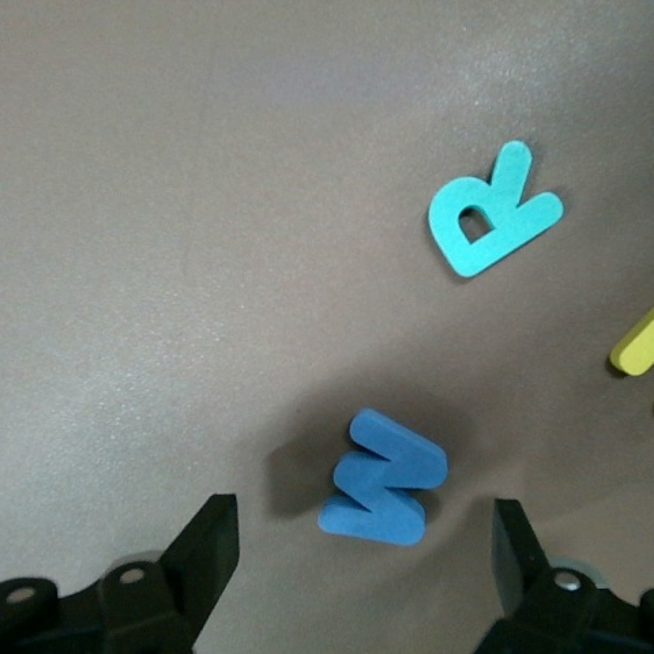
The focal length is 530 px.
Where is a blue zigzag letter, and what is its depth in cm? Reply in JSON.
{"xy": [401, 462], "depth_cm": 15.4}
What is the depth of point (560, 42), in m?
0.143
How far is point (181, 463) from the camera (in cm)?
16.3
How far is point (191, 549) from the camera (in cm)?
12.2
